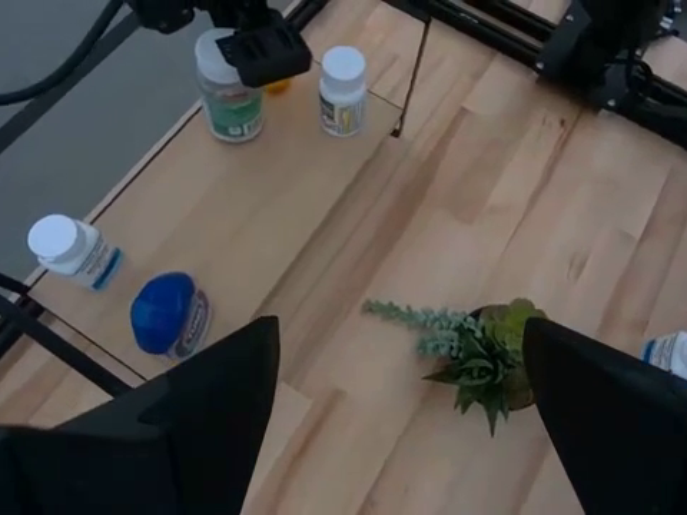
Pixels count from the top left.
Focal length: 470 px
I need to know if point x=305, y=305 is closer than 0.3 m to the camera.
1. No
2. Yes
1. No
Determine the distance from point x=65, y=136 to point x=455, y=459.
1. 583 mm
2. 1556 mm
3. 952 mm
2. 1556 mm
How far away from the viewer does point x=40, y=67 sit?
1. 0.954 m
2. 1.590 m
2. 1.590 m
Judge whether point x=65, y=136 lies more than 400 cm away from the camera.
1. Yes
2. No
2. No
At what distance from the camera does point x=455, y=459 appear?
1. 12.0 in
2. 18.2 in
2. 18.2 in
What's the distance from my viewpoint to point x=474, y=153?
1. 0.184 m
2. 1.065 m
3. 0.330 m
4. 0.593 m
4. 0.593 m
